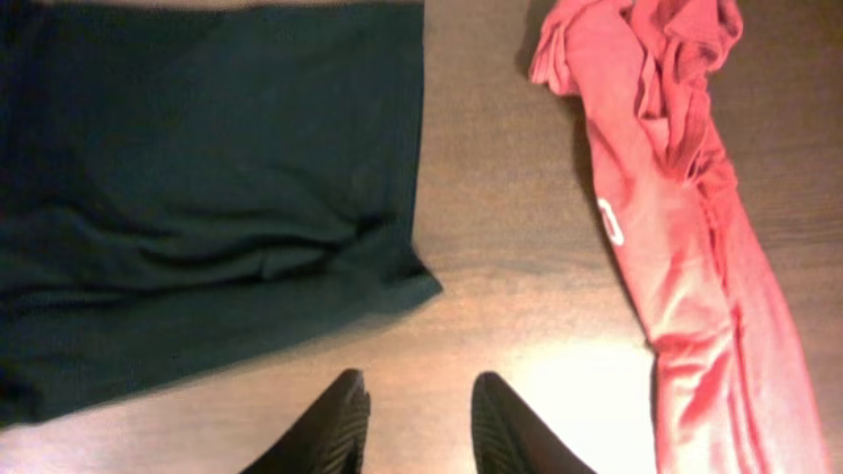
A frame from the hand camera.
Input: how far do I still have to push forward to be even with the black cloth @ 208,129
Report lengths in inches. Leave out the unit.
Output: 12.2
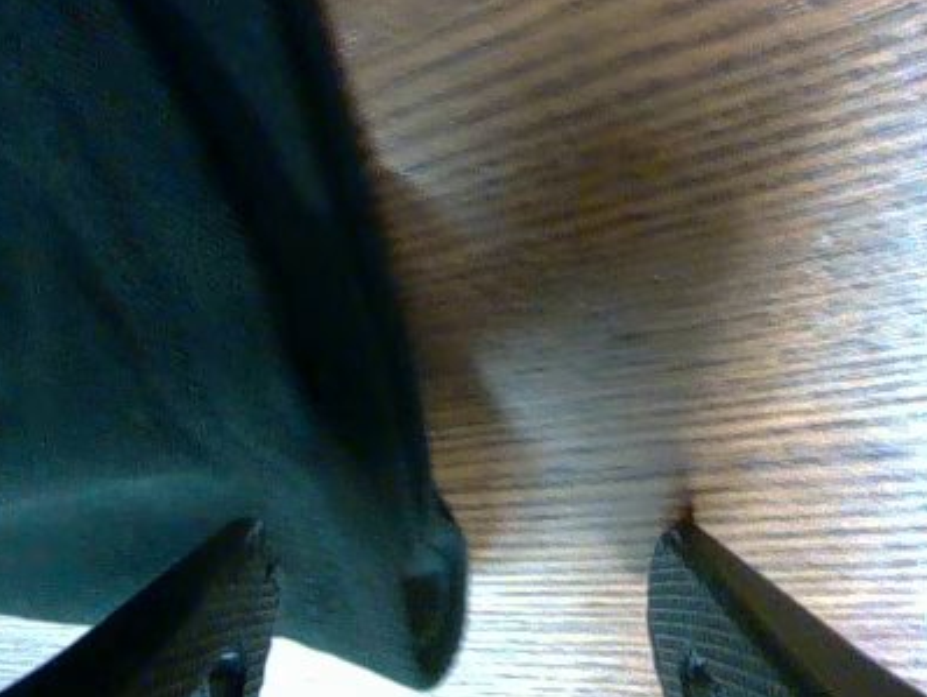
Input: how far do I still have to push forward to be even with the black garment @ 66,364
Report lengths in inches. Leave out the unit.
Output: 0.8
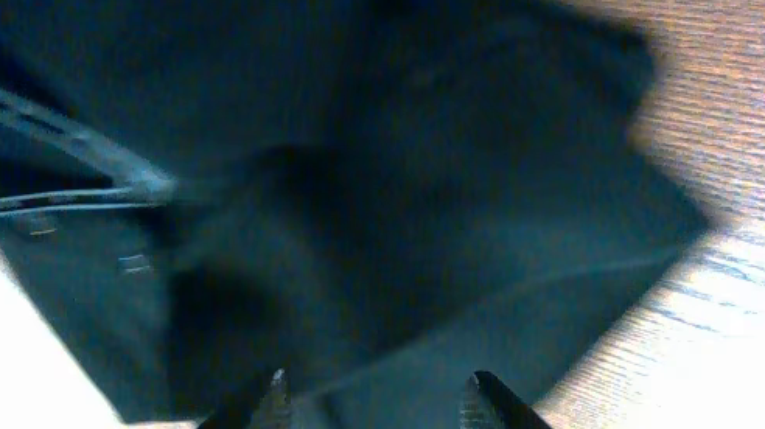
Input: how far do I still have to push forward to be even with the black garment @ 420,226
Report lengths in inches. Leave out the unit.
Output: 3.6
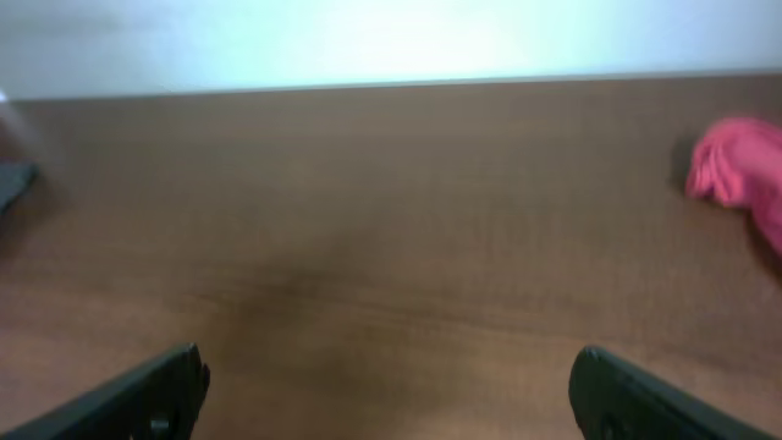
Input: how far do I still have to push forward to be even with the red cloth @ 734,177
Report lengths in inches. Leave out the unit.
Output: 9.7
